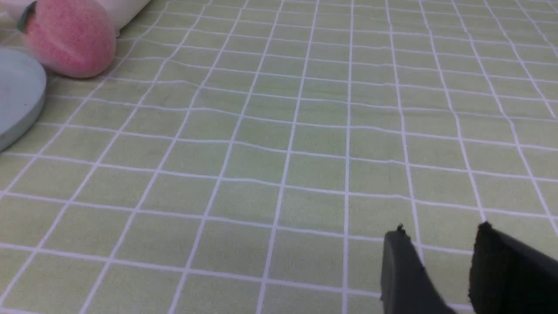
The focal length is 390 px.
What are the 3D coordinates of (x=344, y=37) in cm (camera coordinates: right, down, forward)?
(6.7, -15.0, 46.7)

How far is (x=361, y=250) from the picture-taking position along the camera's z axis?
0.253 m

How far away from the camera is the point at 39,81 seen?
353mm

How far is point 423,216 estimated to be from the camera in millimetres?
273

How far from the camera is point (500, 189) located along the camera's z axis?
0.292 metres

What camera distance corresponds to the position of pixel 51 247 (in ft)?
0.819

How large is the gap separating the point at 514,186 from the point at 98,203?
11.83 inches

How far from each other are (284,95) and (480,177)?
0.603ft

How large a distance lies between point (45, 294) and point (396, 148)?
0.263m

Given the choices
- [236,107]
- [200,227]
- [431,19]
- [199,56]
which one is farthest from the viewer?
[431,19]

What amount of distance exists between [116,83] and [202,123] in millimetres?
109

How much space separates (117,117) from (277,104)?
14.1cm

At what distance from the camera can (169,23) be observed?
19.04 inches

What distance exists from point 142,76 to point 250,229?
219 millimetres

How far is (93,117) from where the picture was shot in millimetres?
345

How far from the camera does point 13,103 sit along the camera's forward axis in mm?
341

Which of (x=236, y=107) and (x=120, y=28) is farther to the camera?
(x=120, y=28)

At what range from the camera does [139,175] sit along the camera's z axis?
296mm

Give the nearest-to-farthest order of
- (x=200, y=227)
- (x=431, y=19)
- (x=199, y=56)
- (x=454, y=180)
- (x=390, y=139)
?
(x=200, y=227) < (x=454, y=180) < (x=390, y=139) < (x=199, y=56) < (x=431, y=19)

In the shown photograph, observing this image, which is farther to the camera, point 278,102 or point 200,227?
point 278,102

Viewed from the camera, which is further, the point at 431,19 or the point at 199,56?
the point at 431,19

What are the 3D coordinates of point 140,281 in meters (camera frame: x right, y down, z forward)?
(-0.087, 0.069, 0.234)

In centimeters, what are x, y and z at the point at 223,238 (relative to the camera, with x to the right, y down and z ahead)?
(-4.2, 4.8, 25.7)
